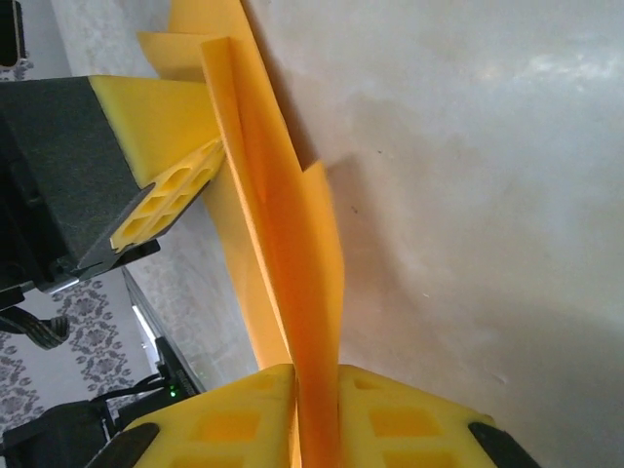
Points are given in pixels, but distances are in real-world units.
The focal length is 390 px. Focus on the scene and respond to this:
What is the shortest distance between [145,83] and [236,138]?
31mm

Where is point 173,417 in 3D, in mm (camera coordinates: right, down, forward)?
(-24, 31, 66)

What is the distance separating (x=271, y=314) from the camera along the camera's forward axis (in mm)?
152

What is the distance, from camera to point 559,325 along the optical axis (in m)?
0.062

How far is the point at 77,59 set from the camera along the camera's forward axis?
15.16 inches

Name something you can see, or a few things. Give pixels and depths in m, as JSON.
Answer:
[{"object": "paper", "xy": [283, 224], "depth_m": 0.113}]

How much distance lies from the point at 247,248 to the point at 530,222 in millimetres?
113

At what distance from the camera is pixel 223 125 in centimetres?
11.4

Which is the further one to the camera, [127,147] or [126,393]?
[126,393]

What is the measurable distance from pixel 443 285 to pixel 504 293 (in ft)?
0.044

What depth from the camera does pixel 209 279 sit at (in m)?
0.222

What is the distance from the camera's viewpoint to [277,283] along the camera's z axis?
0.375ft

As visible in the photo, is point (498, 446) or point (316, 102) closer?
point (498, 446)

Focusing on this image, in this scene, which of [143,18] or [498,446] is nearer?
[498,446]

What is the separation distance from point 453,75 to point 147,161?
0.086 m

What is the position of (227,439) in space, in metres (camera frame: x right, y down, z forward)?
(-0.014, 0.032, 0.061)

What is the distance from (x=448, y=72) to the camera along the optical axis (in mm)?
65

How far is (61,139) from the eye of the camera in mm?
109
